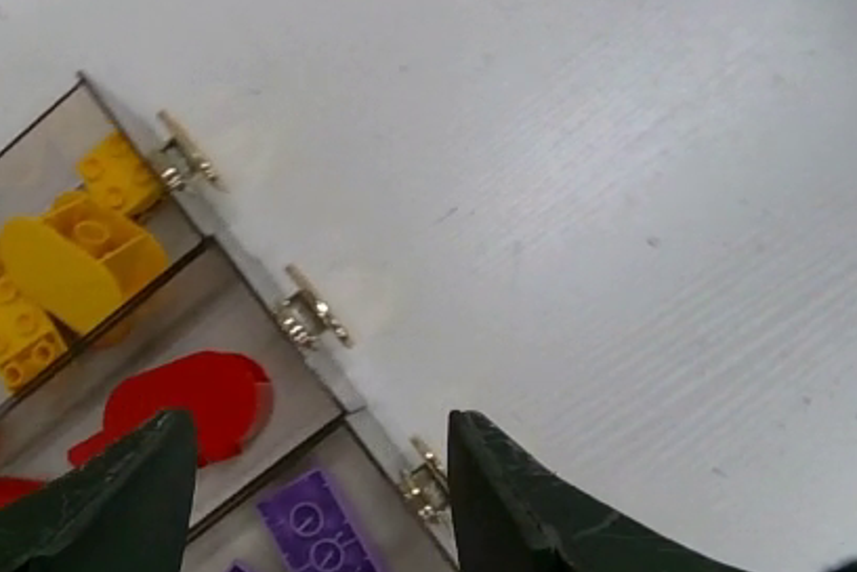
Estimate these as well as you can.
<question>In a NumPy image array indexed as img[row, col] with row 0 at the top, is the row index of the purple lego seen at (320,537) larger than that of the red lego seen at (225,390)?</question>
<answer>yes</answer>
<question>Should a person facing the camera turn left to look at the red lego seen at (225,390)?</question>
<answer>no</answer>
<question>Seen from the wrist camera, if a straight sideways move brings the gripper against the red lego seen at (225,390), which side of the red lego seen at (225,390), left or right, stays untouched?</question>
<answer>left</answer>
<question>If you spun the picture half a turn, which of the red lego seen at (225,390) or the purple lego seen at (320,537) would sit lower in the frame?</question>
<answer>the red lego</answer>
